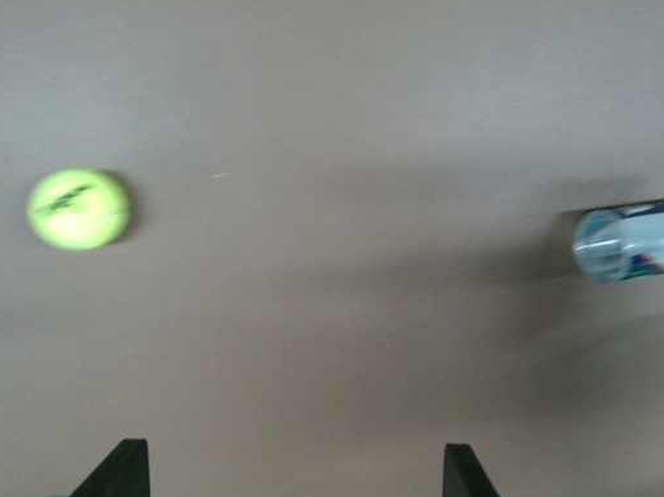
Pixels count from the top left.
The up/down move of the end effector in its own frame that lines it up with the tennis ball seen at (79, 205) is 0.102 metres up.
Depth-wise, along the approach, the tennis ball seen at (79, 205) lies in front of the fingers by 0.249 metres.
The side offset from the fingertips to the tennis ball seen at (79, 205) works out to 0.192 metres to the left.
